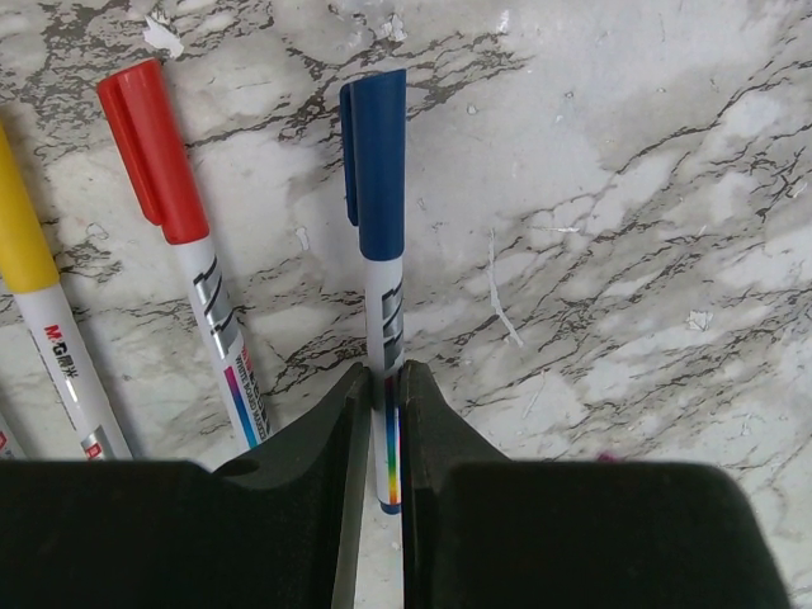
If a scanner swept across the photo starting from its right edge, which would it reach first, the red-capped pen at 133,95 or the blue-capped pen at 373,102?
The blue-capped pen
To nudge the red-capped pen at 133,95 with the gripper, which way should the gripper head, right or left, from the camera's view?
Left
